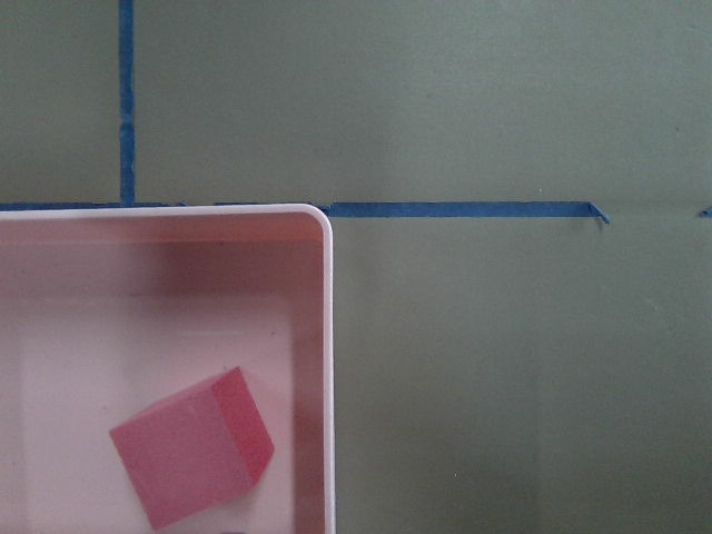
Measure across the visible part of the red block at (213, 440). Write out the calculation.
Actual size: about 8.2 cm
Opposite edges: (130, 477), (262, 419)
Size in the image = sqrt((262 - 130)^2 + (477 - 419)^2) = 144 px
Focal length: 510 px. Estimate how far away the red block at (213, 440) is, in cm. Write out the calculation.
Depth = focal length * actual size / size in the image = 510 * 8.2 / 144 = 29.0 cm
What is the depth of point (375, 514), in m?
0.343
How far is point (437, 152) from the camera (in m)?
0.342
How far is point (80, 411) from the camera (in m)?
0.347
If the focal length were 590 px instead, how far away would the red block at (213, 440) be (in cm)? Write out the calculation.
Depth = focal length * actual size / size in the image = 590 * 8.2 / 144 = 33.6 cm
